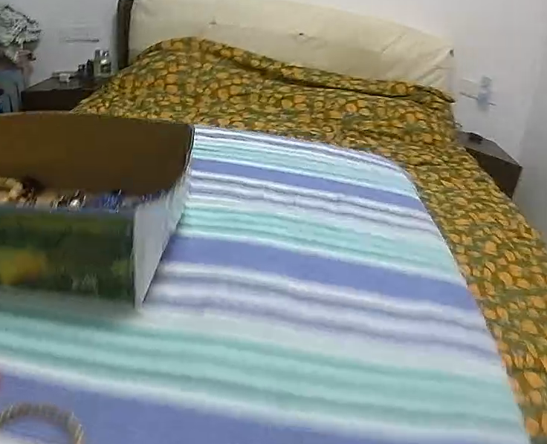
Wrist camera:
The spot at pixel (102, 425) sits 23.7 cm from the camera.
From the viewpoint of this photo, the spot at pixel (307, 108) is 201.0 cm away.
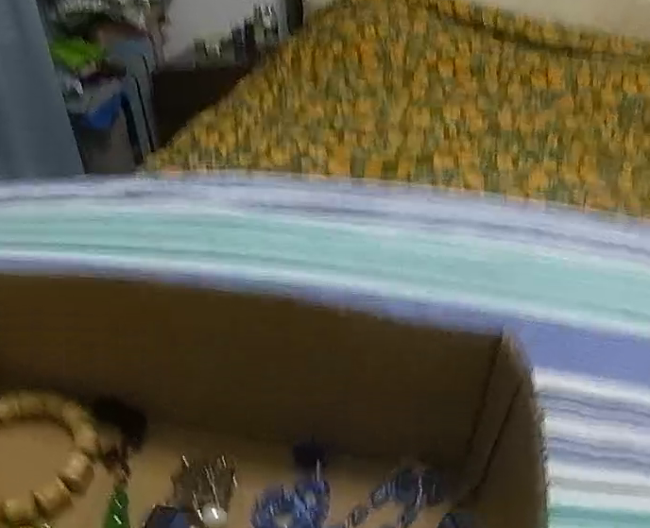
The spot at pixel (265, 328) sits 23.2 cm from the camera.
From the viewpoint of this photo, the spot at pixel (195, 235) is 44.8 cm away.
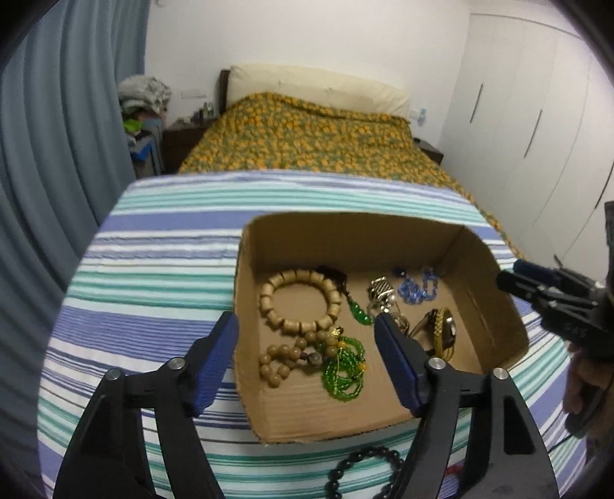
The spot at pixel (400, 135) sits 175.2 cm from the camera.
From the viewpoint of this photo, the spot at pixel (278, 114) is 155.0 cm away.
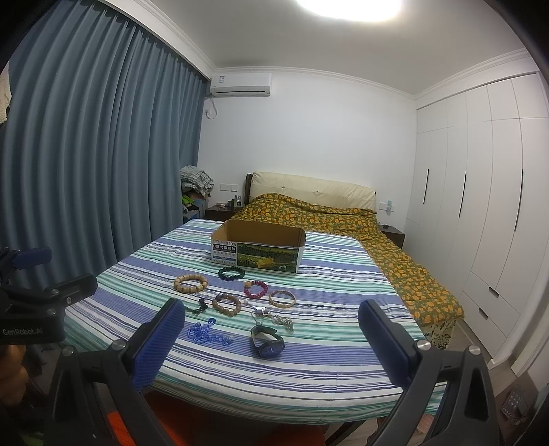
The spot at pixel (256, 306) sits 46.7 cm from the camera.
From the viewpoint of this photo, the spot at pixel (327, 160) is 259.0 cm away.
